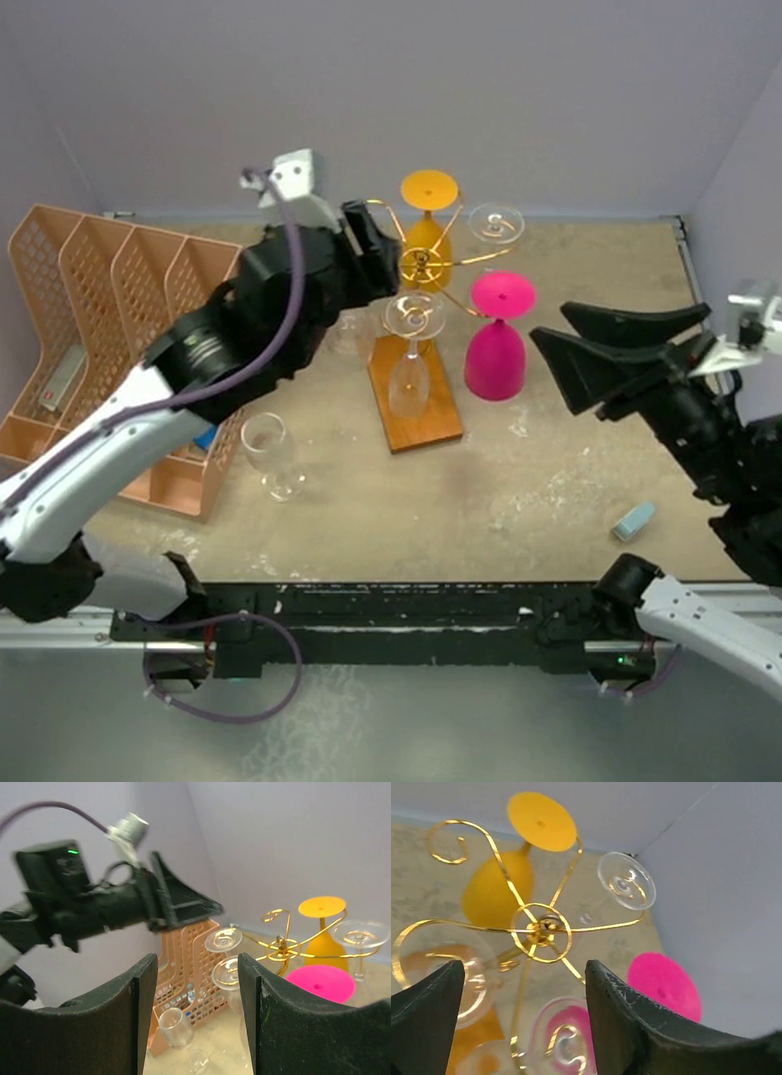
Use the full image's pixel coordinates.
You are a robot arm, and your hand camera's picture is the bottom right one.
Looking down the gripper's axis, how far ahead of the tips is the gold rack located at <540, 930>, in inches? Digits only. 3.6
